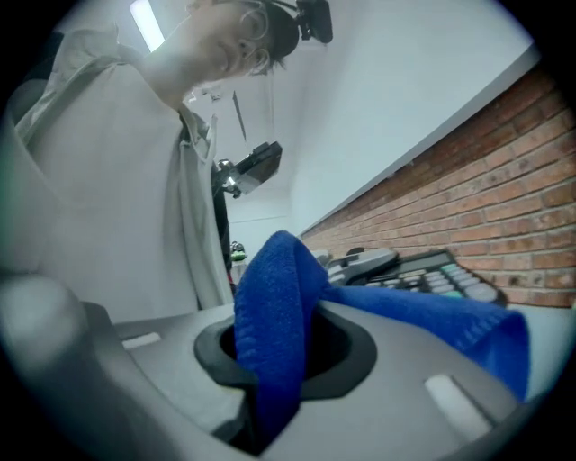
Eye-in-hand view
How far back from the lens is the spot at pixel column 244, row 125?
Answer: Around 1.90 m
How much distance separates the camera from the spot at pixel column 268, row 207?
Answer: Around 3.94 m
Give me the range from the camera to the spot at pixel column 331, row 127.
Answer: Around 1.07 m
